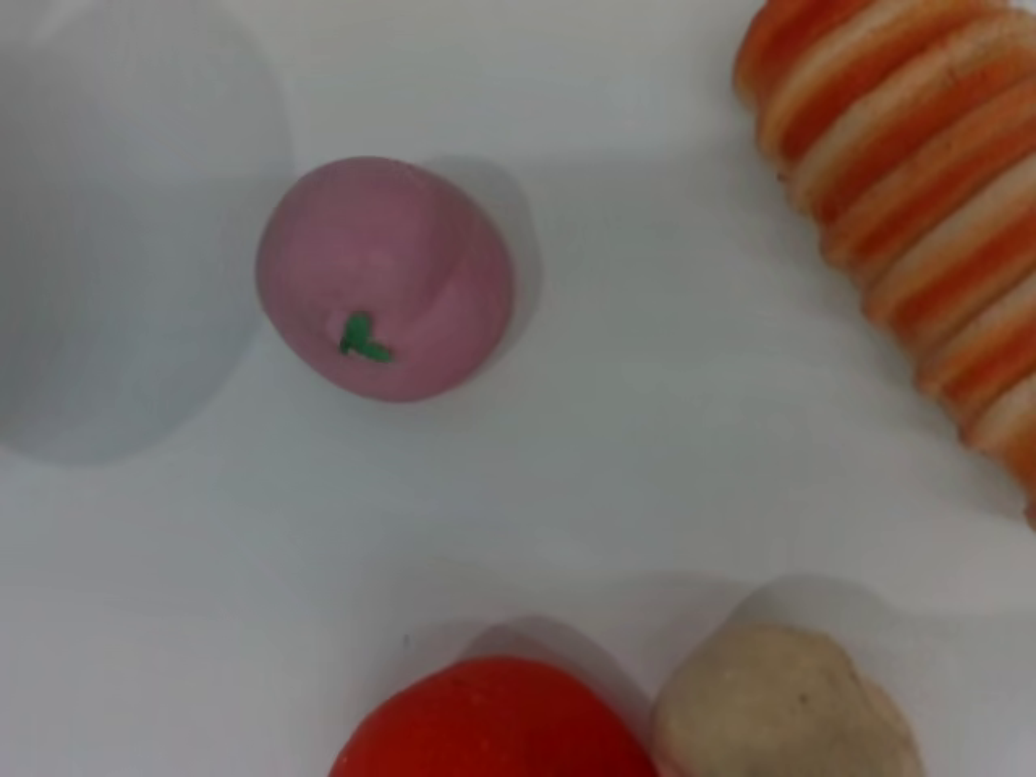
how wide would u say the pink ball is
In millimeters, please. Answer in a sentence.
The breadth of the pink ball is about 64mm.
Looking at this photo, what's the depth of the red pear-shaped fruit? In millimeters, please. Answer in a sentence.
The camera is separated from the red pear-shaped fruit by 213mm.
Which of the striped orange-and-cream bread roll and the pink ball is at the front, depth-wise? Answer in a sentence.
Of the striped orange-and-cream bread roll and the pink ball, nearest the camera position is the striped orange-and-cream bread roll.
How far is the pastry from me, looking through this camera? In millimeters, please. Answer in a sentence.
The distance between the lens and the pastry is 195mm.
